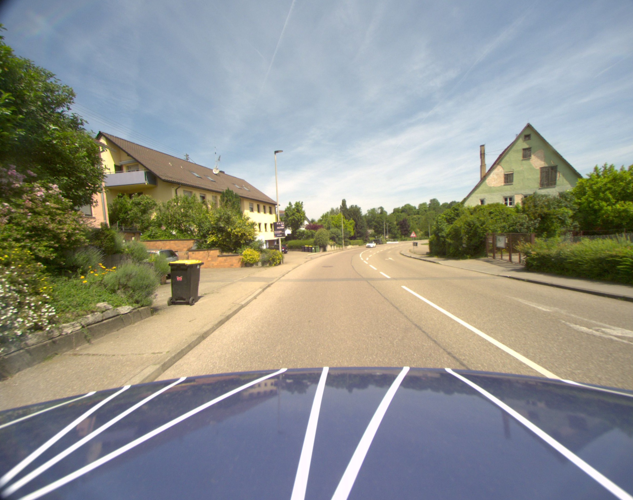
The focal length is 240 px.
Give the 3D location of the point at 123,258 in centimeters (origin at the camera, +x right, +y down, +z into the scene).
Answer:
(-619, 26, 792)

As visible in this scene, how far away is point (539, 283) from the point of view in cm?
805

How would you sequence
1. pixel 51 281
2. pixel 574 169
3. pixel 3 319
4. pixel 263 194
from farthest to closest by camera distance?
pixel 263 194 → pixel 574 169 → pixel 51 281 → pixel 3 319

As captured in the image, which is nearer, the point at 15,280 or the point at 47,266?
the point at 15,280

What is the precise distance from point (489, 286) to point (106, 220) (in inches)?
864

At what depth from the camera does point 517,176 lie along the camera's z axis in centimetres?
2322

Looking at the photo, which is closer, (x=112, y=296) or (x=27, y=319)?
(x=27, y=319)

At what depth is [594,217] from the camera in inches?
625

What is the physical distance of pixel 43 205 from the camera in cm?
459

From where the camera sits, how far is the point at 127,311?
468 cm

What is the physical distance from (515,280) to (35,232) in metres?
13.6

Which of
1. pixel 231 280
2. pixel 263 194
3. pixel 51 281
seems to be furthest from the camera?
pixel 263 194

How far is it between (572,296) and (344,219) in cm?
5168

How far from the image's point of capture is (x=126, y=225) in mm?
18889

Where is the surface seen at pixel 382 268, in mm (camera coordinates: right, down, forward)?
(4429, 1206, 15580)

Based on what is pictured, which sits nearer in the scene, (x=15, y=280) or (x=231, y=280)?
(x=15, y=280)

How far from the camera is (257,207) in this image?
116 ft

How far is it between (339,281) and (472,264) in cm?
984

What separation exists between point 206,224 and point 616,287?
1941 centimetres

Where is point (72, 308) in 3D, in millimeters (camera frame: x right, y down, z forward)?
(-3976, 960, 4071)

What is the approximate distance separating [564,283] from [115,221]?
84.1ft

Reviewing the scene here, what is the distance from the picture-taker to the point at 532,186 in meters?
22.7

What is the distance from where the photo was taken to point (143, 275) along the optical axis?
499 centimetres
